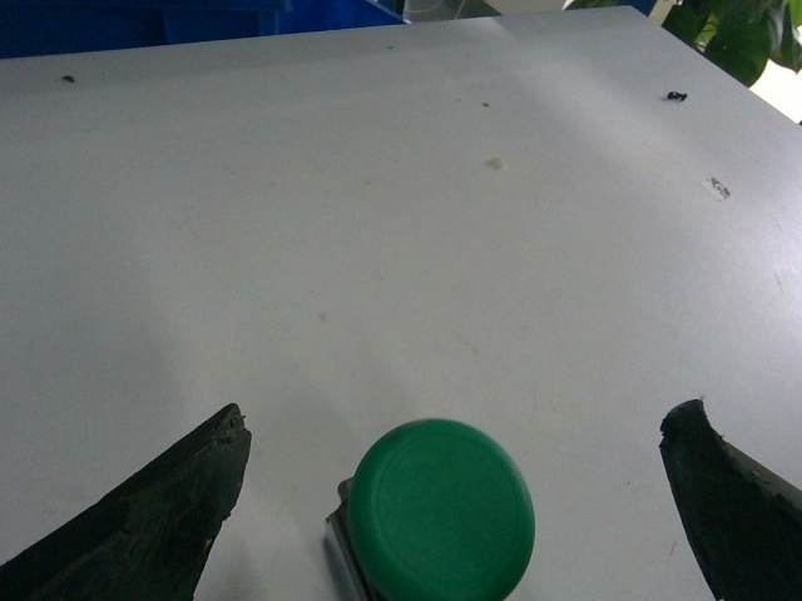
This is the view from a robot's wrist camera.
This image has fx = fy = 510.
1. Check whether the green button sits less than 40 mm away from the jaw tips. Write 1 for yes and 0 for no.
1
